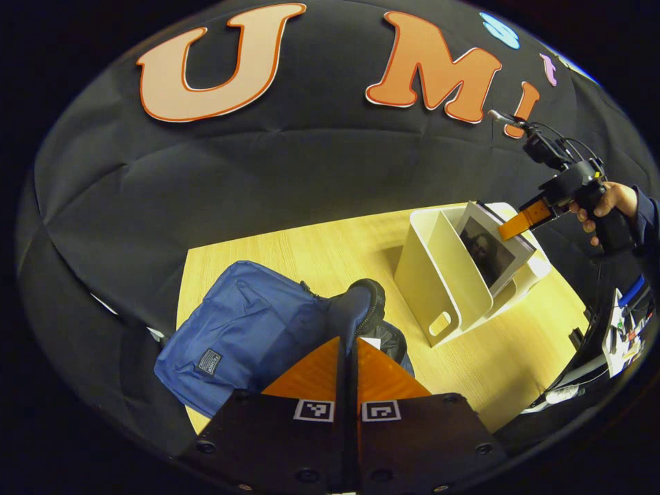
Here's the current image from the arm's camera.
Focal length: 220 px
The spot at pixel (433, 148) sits 19.3in from the camera.
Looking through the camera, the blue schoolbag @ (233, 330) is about 11.9in away.
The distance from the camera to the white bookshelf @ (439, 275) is 12.7in.
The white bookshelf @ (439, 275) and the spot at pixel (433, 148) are 16.0in apart.
